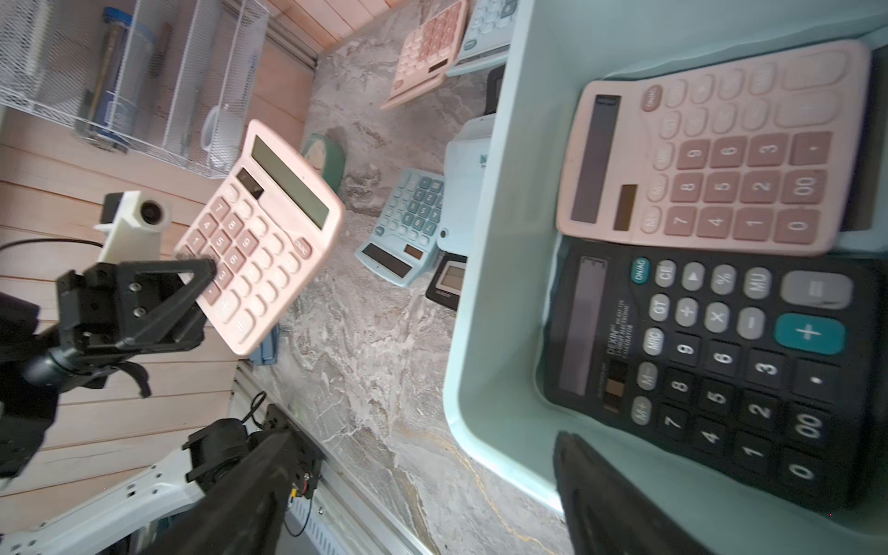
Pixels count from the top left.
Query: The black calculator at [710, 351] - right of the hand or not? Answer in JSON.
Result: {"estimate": true}
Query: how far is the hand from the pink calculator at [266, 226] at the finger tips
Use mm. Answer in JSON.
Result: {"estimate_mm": 221}
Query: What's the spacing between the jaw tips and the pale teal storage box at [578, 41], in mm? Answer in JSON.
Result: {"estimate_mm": 267}
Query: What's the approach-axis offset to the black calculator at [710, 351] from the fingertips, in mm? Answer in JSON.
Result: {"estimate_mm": 84}
